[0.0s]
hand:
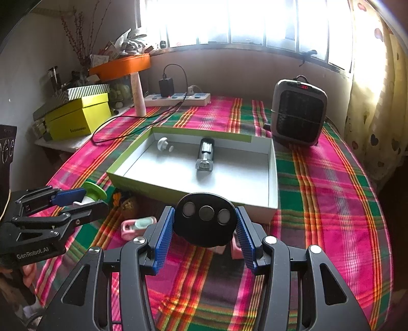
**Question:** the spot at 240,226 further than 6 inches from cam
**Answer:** no

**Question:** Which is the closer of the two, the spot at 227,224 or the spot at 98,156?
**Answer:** spot at 227,224

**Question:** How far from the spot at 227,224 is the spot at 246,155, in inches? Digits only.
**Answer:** 7

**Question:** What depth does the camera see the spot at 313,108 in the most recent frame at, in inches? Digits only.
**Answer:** 9

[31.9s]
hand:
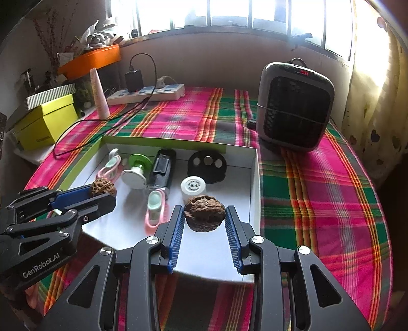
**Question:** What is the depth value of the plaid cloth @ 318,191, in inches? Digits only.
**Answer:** 7

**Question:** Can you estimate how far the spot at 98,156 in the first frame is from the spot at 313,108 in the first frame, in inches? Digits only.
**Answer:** 19

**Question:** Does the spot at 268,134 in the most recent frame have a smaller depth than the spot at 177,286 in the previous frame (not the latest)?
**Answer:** no

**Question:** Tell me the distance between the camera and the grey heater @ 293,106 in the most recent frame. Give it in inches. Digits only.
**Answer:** 7

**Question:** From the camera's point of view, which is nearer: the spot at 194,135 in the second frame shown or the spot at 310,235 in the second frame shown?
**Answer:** spot at 310,235 in the second frame shown

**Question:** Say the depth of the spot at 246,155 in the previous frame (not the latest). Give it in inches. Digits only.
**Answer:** 11

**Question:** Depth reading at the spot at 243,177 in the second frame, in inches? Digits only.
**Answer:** 8

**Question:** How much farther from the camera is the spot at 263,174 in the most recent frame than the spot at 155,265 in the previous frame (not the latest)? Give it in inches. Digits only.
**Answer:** 5

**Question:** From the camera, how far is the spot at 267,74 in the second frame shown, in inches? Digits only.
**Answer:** 7

